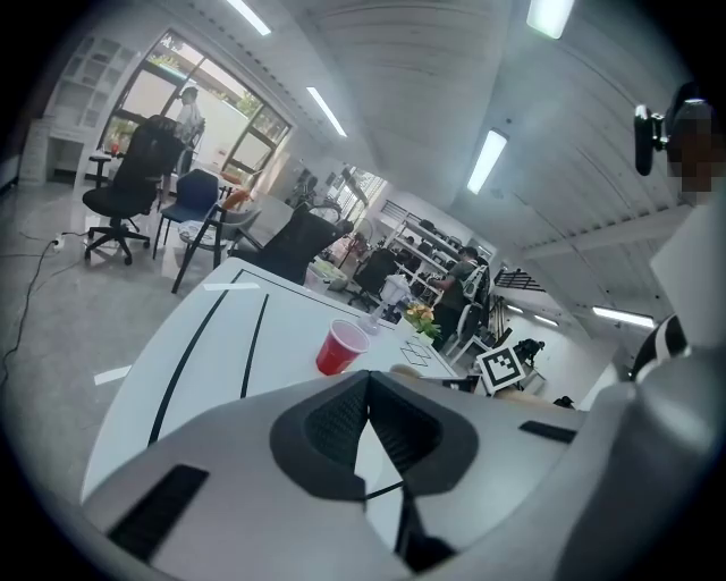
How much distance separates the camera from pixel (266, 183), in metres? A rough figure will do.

It's roughly 3.23 metres from the lens.

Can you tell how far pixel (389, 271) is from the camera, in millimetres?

About 3045 millimetres from the camera.

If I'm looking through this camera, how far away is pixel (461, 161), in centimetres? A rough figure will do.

That's 200 centimetres.

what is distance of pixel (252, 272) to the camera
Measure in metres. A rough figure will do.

I'd estimate 0.38 metres.

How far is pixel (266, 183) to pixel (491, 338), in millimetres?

They're about 5962 millimetres apart.

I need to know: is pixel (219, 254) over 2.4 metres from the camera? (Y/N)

N

